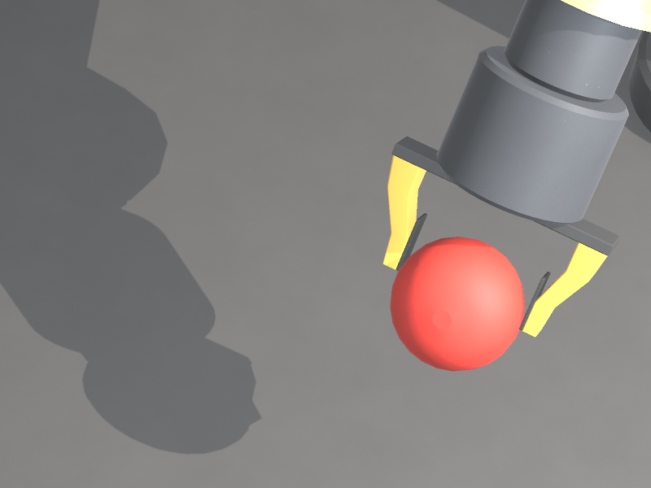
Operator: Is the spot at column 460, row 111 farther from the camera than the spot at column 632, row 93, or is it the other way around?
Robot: spot at column 632, row 93
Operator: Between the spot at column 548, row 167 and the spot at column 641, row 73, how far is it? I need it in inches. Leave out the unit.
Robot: 15.6
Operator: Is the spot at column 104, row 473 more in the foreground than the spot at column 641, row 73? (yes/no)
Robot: Yes.
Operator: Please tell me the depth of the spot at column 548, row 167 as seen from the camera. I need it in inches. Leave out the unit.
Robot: 42.8
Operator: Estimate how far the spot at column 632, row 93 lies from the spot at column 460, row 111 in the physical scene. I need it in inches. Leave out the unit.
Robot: 15.7
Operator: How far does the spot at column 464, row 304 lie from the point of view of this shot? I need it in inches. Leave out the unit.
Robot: 44.0
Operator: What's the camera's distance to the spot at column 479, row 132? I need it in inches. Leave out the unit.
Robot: 43.1
